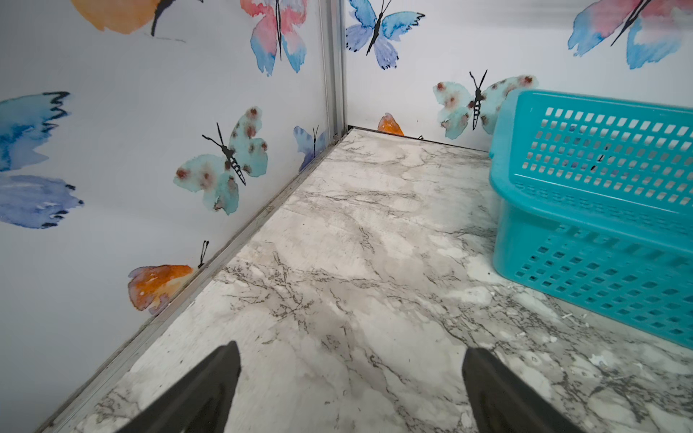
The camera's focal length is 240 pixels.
To point straight at the teal basket at (600, 225), the robot's hand shifts in its camera picture up.
Aligning the TCP with the teal basket at (600, 225) requires a shift to the right.
